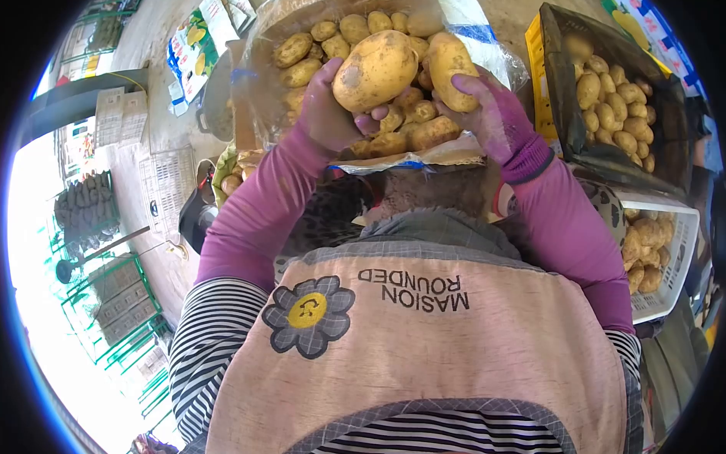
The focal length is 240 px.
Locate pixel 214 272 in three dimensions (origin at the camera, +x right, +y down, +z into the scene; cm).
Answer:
(-17.9, 5.4, 24.1)

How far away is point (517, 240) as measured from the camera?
1.078 feet

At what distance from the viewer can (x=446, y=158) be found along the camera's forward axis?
0.289m

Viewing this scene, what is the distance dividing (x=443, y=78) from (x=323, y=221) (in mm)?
336

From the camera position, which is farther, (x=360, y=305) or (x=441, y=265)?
(x=441, y=265)

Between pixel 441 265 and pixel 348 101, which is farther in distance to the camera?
pixel 348 101

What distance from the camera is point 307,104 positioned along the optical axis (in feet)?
0.808

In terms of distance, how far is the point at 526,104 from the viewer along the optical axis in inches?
19.00

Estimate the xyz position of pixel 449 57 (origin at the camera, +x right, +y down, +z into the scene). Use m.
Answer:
(0.091, -0.184, 0.194)

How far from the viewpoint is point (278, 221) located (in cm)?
29.2

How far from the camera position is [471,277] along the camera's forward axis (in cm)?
16.6

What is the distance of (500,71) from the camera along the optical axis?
0.246 meters

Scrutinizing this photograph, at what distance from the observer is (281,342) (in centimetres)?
13.3

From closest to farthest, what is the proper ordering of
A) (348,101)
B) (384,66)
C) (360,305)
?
(360,305) < (384,66) < (348,101)

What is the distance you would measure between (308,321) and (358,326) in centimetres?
3.4

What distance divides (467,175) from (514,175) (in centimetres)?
45.7

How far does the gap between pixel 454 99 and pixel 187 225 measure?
42.50 inches

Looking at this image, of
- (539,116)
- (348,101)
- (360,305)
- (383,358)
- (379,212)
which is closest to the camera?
(383,358)

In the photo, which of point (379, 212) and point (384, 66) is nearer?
point (384, 66)

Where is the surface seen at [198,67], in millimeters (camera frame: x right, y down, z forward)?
(-794, -762, 726)

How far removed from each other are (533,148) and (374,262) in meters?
0.198

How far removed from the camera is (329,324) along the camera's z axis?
14.6cm

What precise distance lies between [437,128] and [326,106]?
22.2 cm
